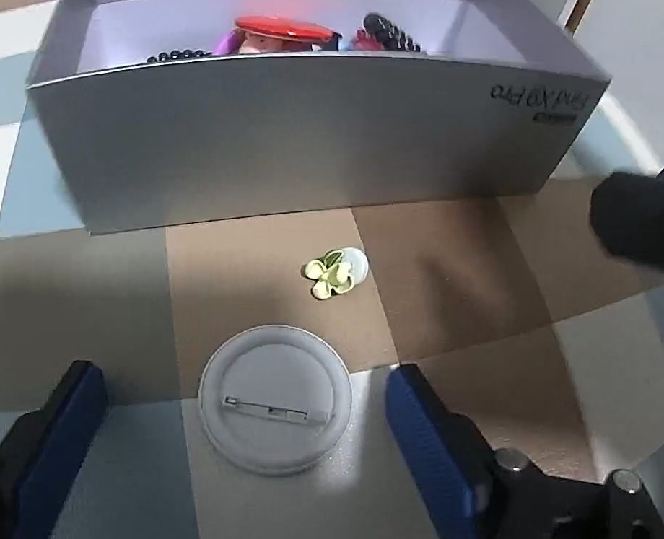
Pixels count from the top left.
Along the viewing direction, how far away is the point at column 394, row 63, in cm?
10.3 cm
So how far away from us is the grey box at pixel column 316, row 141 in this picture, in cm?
12.2 cm
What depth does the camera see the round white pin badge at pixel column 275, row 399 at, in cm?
11.6 cm
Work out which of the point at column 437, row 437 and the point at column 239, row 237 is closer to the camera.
the point at column 437, row 437
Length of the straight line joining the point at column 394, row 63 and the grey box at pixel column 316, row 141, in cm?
3.2 cm
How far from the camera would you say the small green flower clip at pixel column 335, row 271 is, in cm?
13.3 cm
